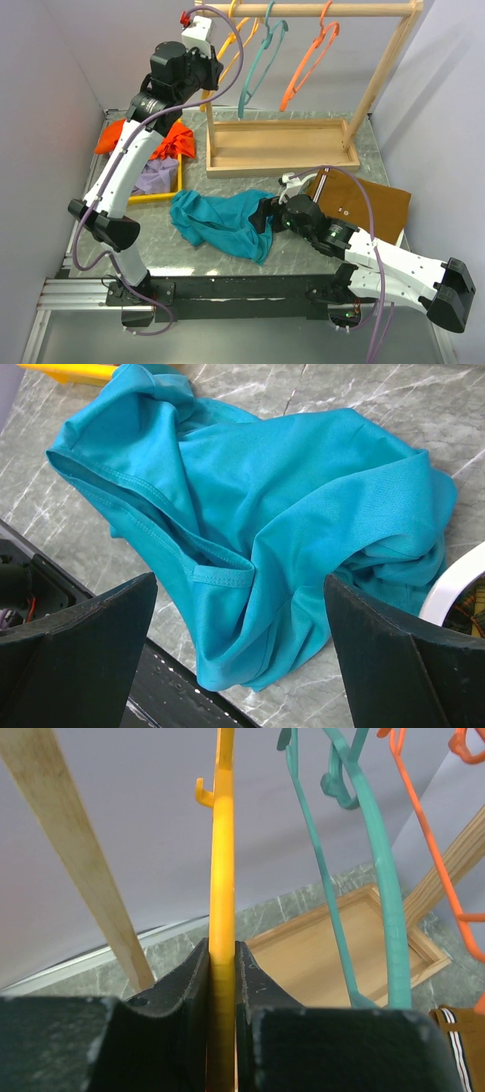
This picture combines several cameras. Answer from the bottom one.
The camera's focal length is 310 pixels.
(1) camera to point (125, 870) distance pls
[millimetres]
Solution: 528 millimetres
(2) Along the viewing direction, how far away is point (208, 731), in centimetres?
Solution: 41.2 centimetres
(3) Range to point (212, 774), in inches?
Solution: 18.2 inches
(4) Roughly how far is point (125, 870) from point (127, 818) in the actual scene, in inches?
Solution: 4.1 inches
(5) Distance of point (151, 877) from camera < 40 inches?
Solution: Yes
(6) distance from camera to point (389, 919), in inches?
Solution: 6.0 inches
